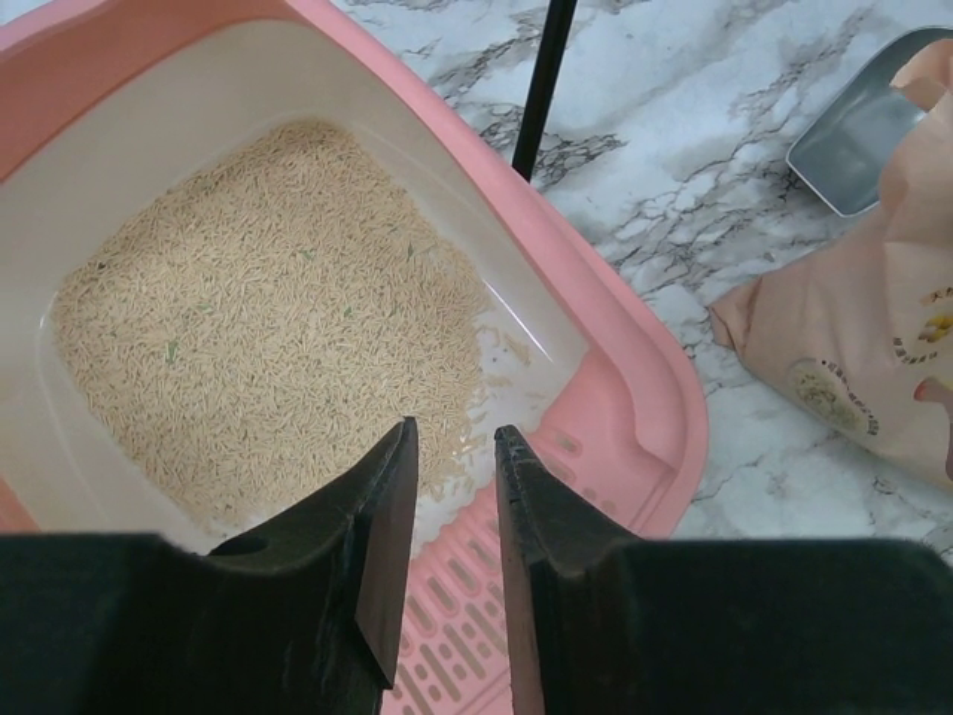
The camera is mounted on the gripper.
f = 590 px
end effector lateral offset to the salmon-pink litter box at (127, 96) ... Left: 181 mm.
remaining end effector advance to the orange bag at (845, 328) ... 105 mm.
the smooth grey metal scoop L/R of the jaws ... Right.
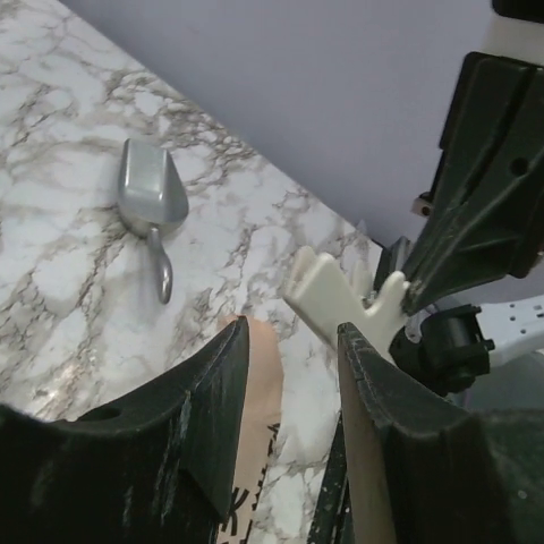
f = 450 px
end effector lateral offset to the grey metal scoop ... Left: 172 mm.
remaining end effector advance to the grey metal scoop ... 302 mm.
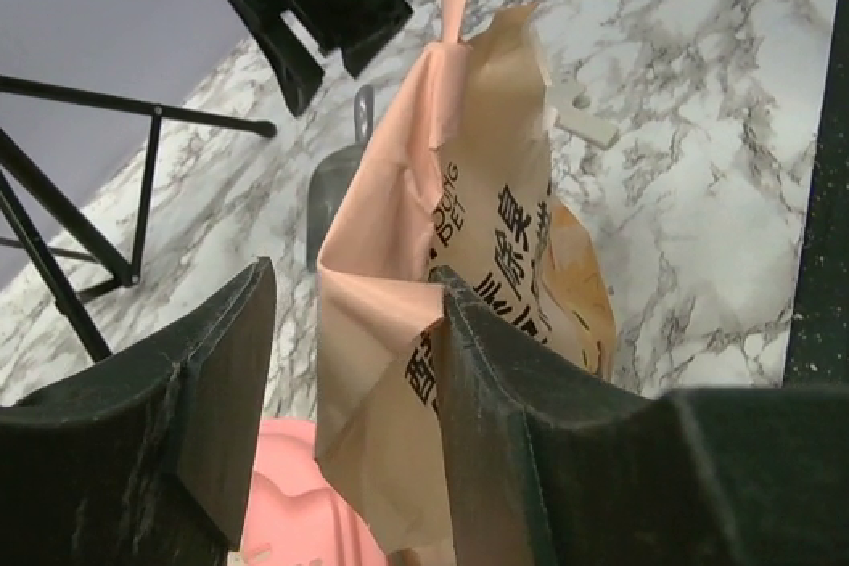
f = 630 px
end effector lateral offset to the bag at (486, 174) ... Right: 46 mm.
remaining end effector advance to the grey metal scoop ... 305 mm.
